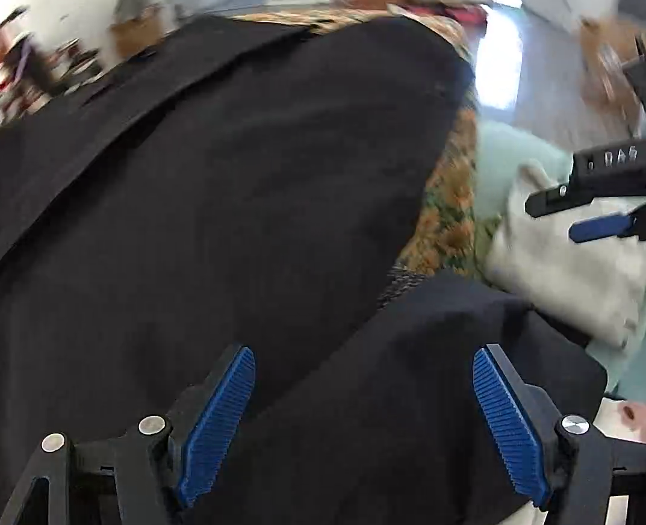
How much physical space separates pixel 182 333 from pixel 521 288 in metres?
0.445

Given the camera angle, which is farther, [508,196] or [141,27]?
[141,27]

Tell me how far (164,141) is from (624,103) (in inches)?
86.44

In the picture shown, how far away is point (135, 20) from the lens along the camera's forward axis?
7.225 ft

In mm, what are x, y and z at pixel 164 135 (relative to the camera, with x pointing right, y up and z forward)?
(-146, 112, 300)

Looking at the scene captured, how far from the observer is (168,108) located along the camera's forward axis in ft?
1.046

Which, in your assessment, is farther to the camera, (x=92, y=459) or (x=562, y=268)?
(x=562, y=268)

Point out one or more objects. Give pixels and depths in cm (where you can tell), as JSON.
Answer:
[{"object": "sunflower-patterned blanket", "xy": [450, 208]}, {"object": "large black garment", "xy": [176, 190], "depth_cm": 26.4}, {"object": "folded dark garment", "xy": [398, 419]}, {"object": "grey striped pillow", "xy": [567, 262], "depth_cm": 44.1}]

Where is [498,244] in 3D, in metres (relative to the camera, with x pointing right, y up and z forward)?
(0.258, 0.026, 0.504)

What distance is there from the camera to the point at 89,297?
0.216m

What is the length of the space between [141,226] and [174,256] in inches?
1.68

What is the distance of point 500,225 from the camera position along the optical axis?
1.735 ft

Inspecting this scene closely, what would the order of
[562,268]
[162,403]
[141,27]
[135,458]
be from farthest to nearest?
[141,27] → [562,268] → [162,403] → [135,458]

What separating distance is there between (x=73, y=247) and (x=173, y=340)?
0.403 feet

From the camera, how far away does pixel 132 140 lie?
11.82 inches

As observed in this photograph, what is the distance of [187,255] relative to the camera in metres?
0.235

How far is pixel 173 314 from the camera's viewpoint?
21.4cm

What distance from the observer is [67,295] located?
0.705 ft
